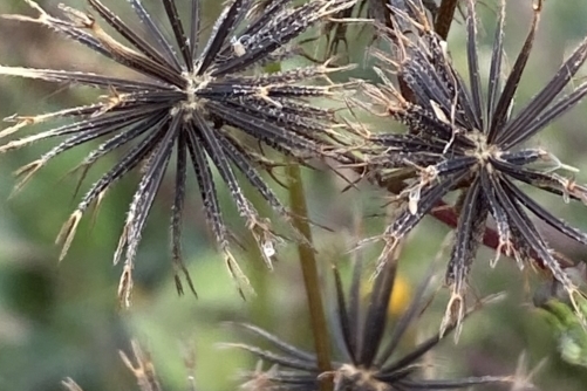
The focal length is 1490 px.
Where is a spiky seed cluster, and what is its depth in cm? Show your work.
Position in the image: (487, 146)
Opposite edges: (422, 20), (570, 289)
Size in pixels = √((570 - 422)² + (289 - 20)²) = 307 px
True size ≈ 1.6 cm
Distance = focal length × true size / size in pixels = 1490 × 1.6 / 307 = 7.8 cm
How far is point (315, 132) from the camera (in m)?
0.078
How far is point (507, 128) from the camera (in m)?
0.079
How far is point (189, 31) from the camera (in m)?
0.079
